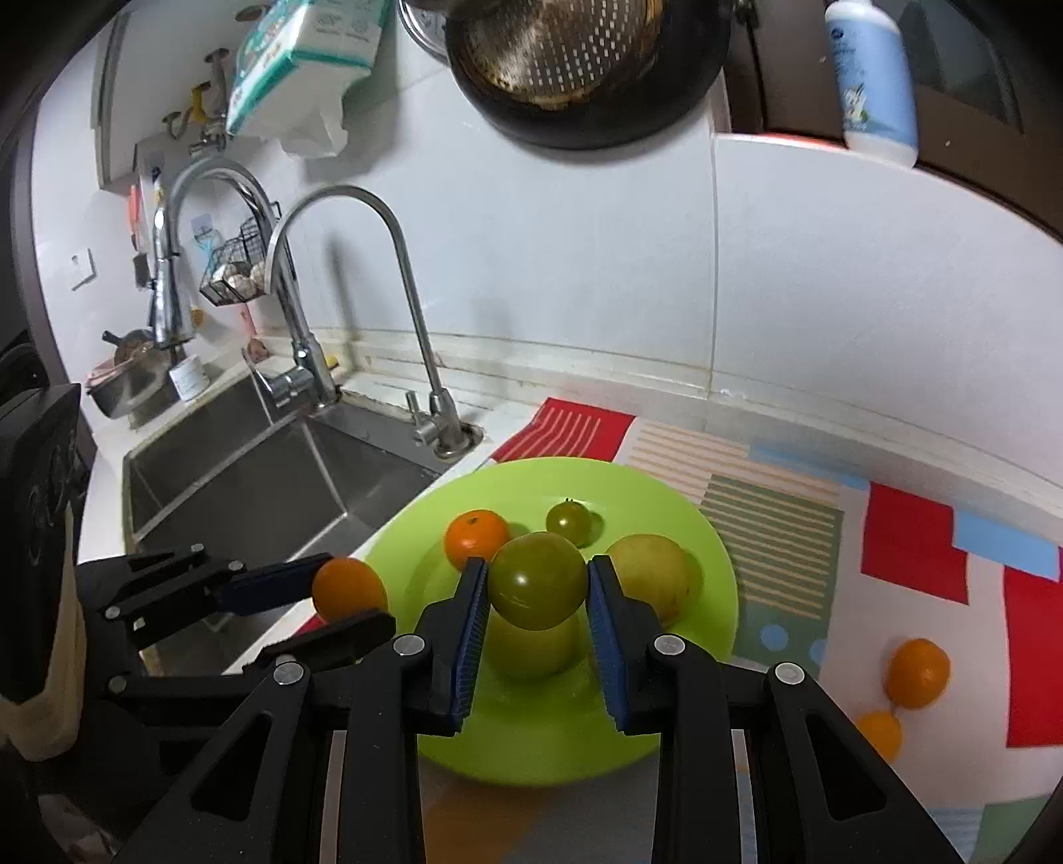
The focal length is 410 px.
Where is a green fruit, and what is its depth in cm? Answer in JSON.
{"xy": [537, 577], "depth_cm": 10.6}
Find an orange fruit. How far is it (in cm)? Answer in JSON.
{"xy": [345, 589], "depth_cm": 13.8}
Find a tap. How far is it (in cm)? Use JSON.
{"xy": [440, 430], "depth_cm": 36.6}
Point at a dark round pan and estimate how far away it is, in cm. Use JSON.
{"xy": [544, 127], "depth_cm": 22.3}
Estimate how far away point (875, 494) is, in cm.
22.3
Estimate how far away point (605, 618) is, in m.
0.090
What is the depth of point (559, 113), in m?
0.205
